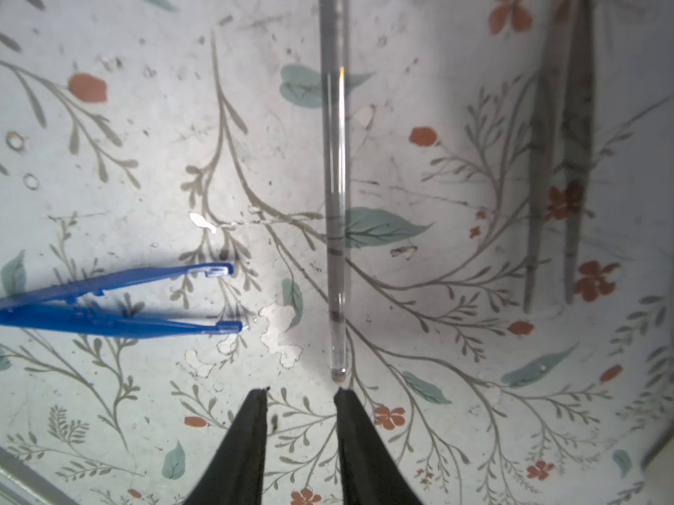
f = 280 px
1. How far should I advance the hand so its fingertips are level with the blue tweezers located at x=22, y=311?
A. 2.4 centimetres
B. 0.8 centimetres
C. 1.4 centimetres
A.
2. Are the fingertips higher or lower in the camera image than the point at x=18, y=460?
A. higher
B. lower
A.
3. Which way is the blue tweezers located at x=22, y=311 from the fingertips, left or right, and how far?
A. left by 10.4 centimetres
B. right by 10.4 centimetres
A.
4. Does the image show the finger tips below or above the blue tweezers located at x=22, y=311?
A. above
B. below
B.
